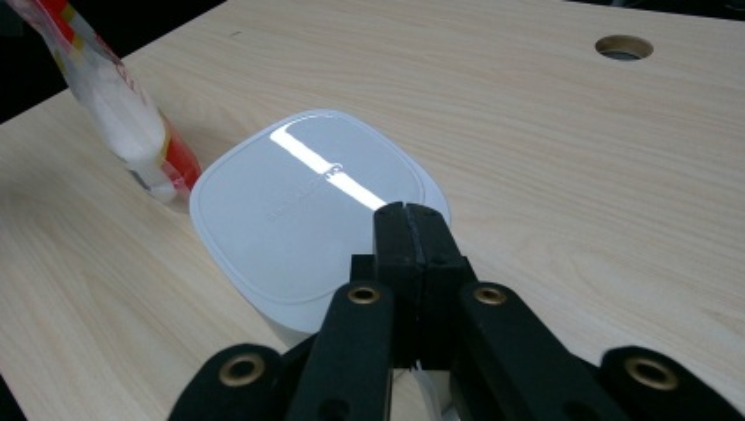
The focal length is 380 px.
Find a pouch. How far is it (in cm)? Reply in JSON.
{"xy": [113, 97], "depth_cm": 23.0}
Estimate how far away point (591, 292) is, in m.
0.218
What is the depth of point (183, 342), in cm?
23.2
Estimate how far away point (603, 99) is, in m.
0.323
